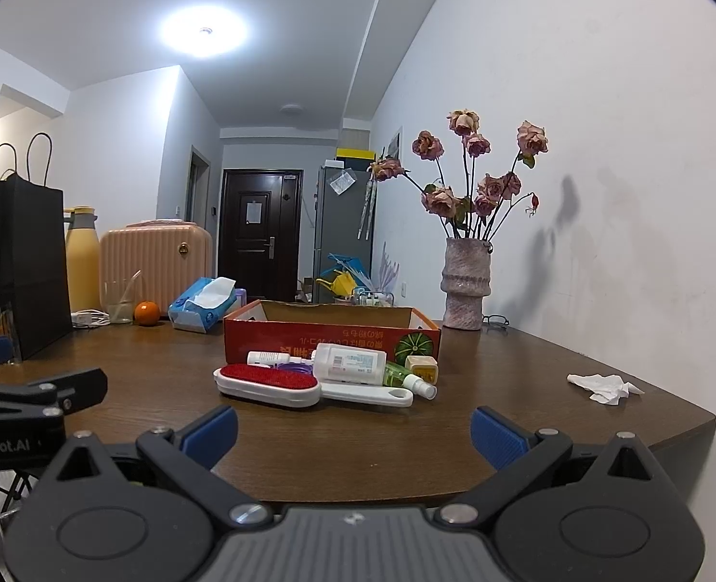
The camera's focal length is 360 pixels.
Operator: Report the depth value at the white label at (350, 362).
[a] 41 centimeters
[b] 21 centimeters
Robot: a
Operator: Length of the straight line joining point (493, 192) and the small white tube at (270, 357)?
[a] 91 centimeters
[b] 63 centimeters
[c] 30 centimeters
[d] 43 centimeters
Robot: b
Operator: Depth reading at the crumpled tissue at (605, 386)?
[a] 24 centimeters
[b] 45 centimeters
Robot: b
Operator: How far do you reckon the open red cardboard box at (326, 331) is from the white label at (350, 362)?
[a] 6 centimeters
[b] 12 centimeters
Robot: b
